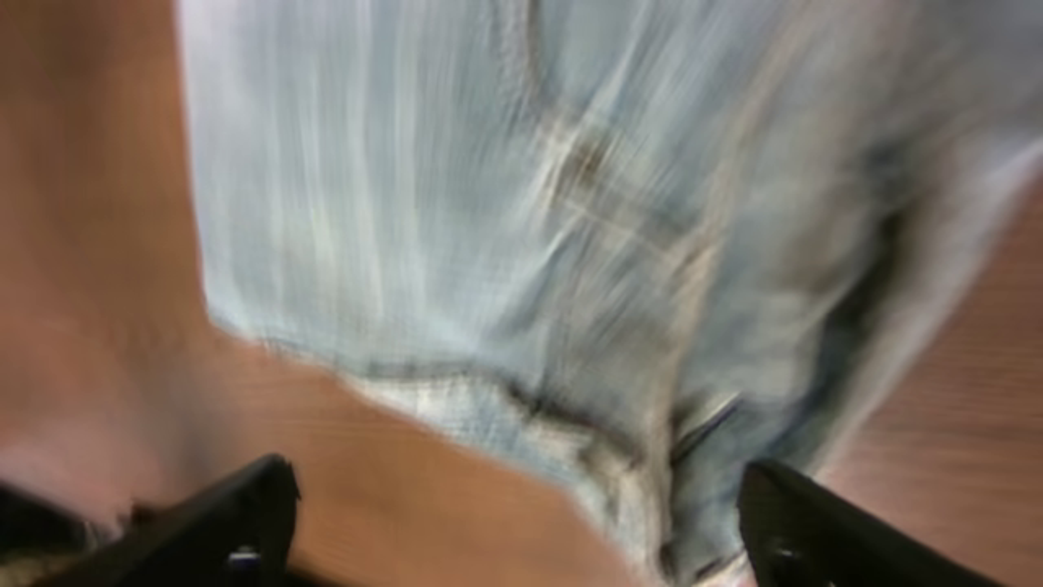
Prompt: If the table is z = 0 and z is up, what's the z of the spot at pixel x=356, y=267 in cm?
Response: 0.0

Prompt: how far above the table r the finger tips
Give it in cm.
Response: 12.5

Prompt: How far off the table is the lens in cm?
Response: 19.1

